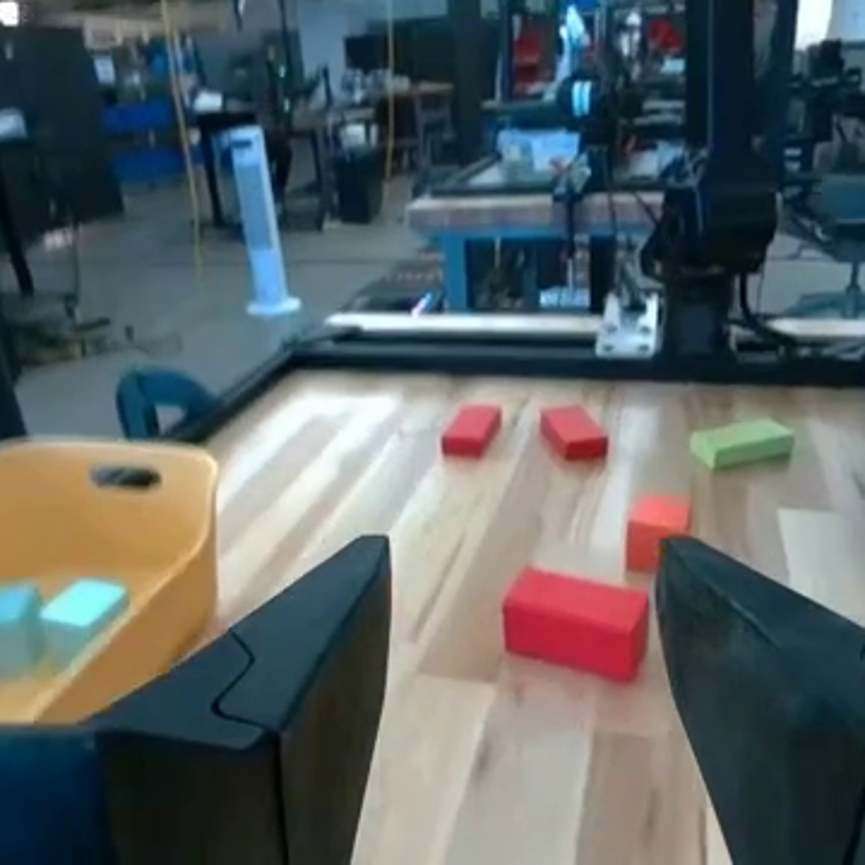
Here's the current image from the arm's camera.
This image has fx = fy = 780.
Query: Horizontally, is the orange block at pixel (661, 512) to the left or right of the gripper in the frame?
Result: Right.
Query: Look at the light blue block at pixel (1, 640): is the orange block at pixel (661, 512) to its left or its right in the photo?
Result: Right.
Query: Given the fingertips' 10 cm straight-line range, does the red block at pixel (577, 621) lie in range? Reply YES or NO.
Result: NO.
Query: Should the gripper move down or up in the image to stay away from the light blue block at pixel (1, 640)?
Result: Up.
